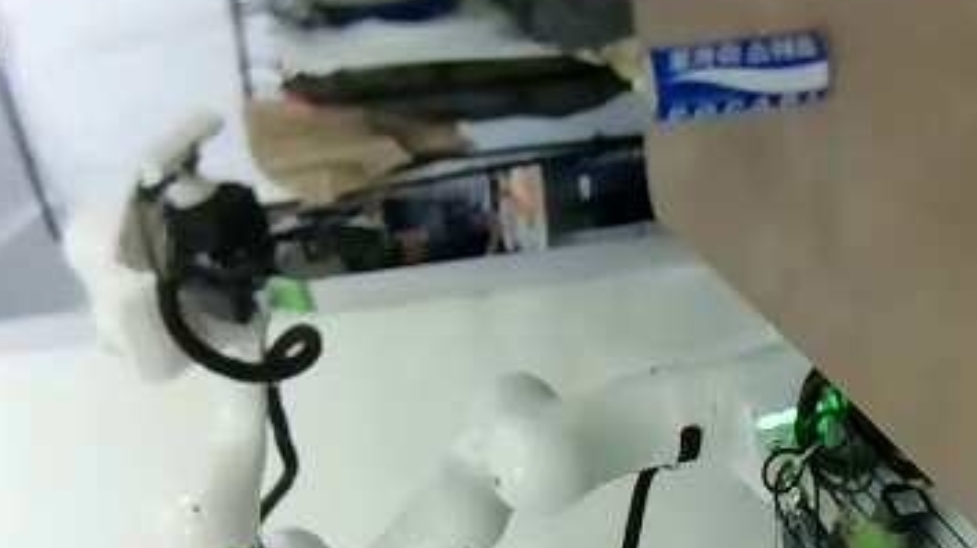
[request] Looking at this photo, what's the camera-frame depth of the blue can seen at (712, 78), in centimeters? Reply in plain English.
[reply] The distance between the lens and the blue can seen at (712, 78) is 66.2cm.
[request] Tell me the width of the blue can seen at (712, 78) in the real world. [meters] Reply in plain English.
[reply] Side to side, the width of the blue can seen at (712, 78) is about 0.049m.
